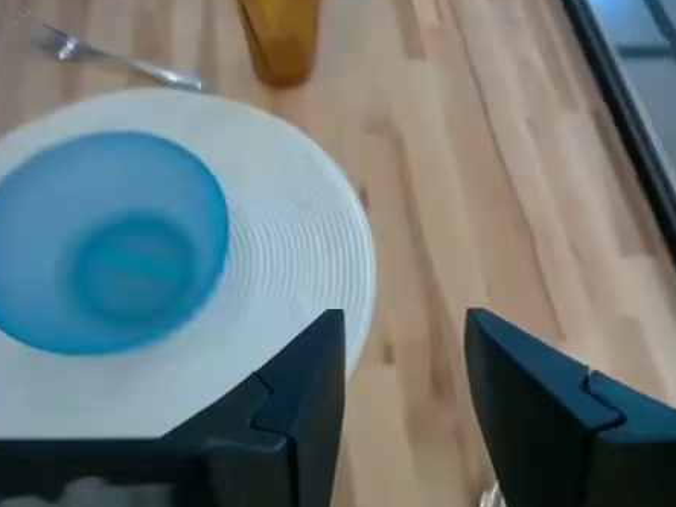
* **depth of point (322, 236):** 43.3cm
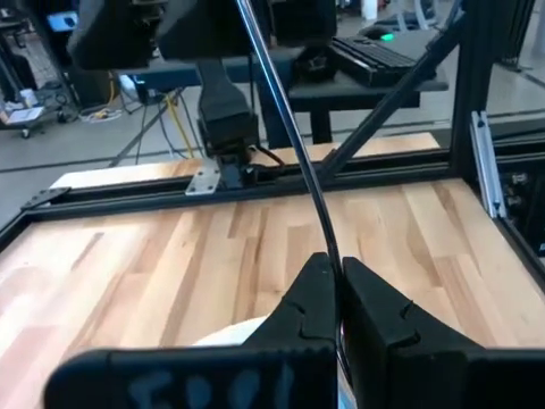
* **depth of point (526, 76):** 339.6cm
